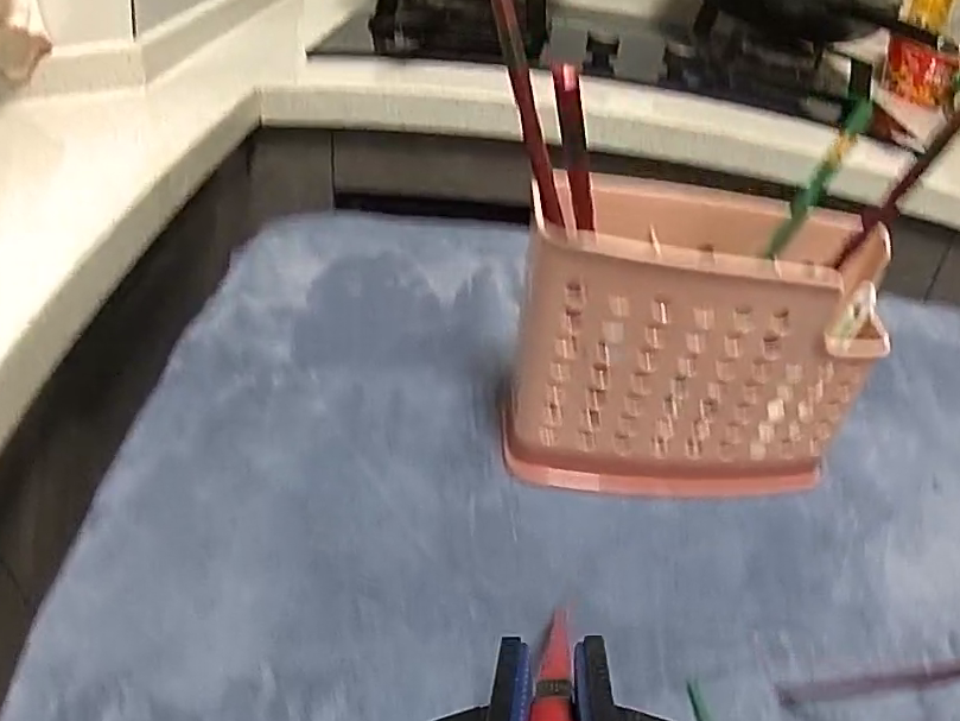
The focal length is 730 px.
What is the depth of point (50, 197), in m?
0.43
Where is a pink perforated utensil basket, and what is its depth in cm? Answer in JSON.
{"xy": [678, 362], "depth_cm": 33.5}
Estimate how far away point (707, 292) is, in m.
0.30
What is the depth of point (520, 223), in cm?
76.0
